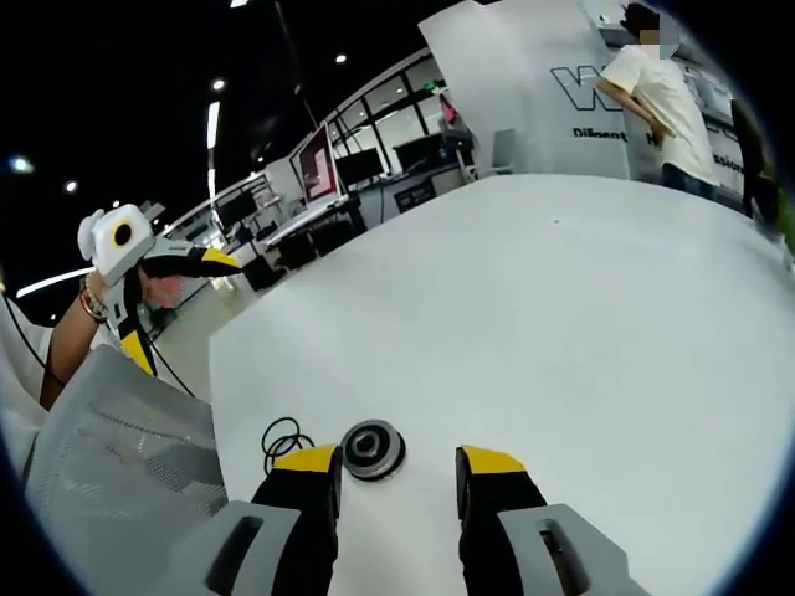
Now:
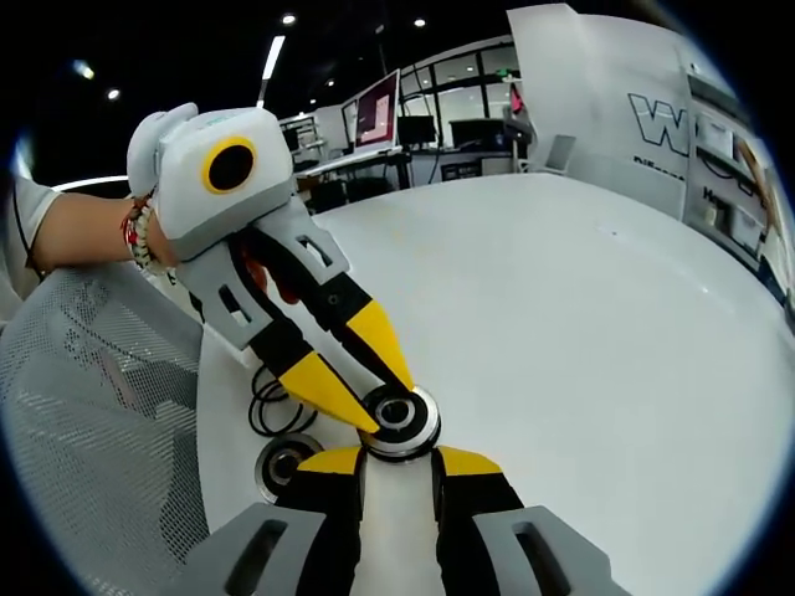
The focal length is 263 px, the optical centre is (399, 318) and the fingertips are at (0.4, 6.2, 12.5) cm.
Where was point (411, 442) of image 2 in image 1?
[380, 465]
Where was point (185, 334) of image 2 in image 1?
[195, 417]
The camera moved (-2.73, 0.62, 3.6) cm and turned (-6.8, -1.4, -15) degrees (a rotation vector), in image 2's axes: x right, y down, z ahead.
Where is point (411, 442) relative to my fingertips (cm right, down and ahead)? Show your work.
Match in image 1: (380, 465)
Lens distortion: too large to triangulate
Estimated depth ≈ 11.1 cm
Right of the camera ≈ 0.5 cm
Down from the camera ≈ 5.7 cm
Offset = (right, down, depth) - fingertips = (0.5, 5.7, 11.1) - (0.4, 6.2, 12.5) = (0.1, -0.5, -1.4) cm
Between the fingers? yes
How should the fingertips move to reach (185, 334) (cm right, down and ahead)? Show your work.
Match in image 1: (195, 417)
Lens distortion: too large to triangulate
Estimated depth ≈ 22.5 cm
Right of the camera ≈ -24.3 cm
Down from the camera ≈ 1.8 cm
Offset = (right, down, depth) - fingertips = (-24.3, 1.8, 22.5) - (0.4, 6.2, 12.5) = (-24.7, -4.4, 10.0) cm
Between the fingers? no
